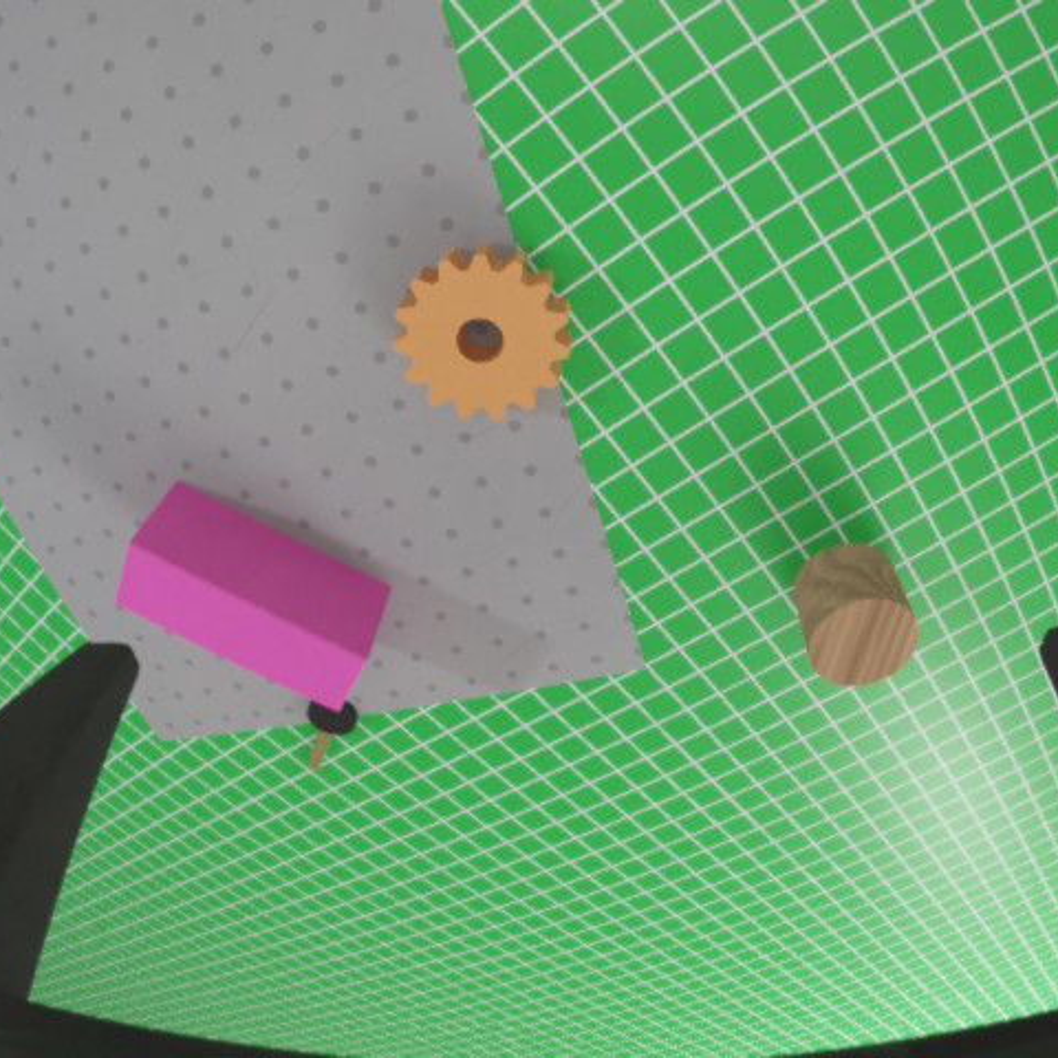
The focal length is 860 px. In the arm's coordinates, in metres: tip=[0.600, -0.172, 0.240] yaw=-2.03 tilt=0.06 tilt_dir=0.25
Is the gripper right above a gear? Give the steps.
Gear: at (474, 362)
Where the gripper would land: (604, 240)
Gap right in the image ≈ -0.039 m
Gap up in the image ≈ -0.034 m
Image right, in the arm's axes = (cos(yaw), sin(yaw)) = (cos(-2.03), sin(-2.03)) = (-0.443, -0.896)
Image up, in the arm's axes = (-sin(yaw), cos(yaw)) = (0.896, -0.443)
Move = gap right · image right + gap up · image up = -0.039 · (-0.443, -0.896) + (-0.034) · (0.896, -0.443) = (-0.013, 0.050) m
Target = tip + move = (0.600, -0.172) + (-0.013, 0.050) = (0.587, -0.122) m
Distance to move = √((-0.013)² + 0.050²) = 0.052 m
Lined up (within 0.02 m)? 0.052 ≥ 0.02, so no
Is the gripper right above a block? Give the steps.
Block: at (252, 596)
Where the gripper would land: (604, 240)
Gap right in the image ≈ -0.119 m
Gap up in the image ≈ -0.105 m
Image right, in the arm's axes = (cos(yaw), sin(yaw)) = (cos(-2.03), sin(-2.03)) = (-0.443, -0.896)
Image up, in the arm's axes = (-sin(yaw), cos(yaw)) = (0.896, -0.443)
Move = gap right · image right + gap up · image up = -0.119 · (-0.443, -0.896) + (-0.105) · (0.896, -0.443) = (-0.041, 0.153) m
Target = tip + move = (0.600, -0.172) + (-0.041, 0.153) = (0.559, -0.019) m
Distance to move = √((-0.041)² + 0.153²) = 0.158 m
Lined up (within 0.02 m)? 0.158 ≥ 0.02, so no
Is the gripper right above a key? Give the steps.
Key: at (329, 728)
Where the gripper would land: (604, 240)
Gap right in the image ≈ -0.121 m
Gap up in the image ≈ -0.207 m
Image right, in the arm's axes = (cos(yaw), sin(yaw)) = (cos(-2.03), sin(-2.03)) = (-0.443, -0.896)
Image up, in the arm's axes = (-sin(yaw), cos(yaw)) = (0.896, -0.443)
Move = gap right · image right + gap up · image up = -0.121 · (-0.443, -0.896) + (-0.207) · (0.896, -0.443) = (-0.132, 0.200) m
Target = tip + move = (0.600, -0.172) + (-0.132, 0.200) = (0.468, 0.028) m
Distance to move = √((-0.132)² + 0.200²) = 0.240 m
Lined up (within 0.02 m)? 0.240 ≥ 0.02, so no
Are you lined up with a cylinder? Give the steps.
Cylinder: at (854, 616)
Where the gripper would land: (604, 240)
Gap right in the image ≈ 0.085 m
Gap up in the image ≈ -0.116 m
Image right, in the arm's axes = (cos(yaw), sin(yaw)) = (cos(-2.03), sin(-2.03)) = (-0.443, -0.896)
Image up, in the arm's axes = (-sin(yaw), cos(yaw)) = (0.896, -0.443)
Move = gap right · image right + gap up · image up = 0.085 · (-0.443, -0.896) + (-0.116) · (0.896, -0.443) = (-0.142, -0.025) m
Target = tip + move = (0.600, -0.172) + (-0.142, -0.025) = (0.458, -0.197) m
Distance to move = √((-0.142)² + (-0.025)²) = 0.144 m
Lined up (within 0.02 m)? 0.144 ≥ 0.02, so no
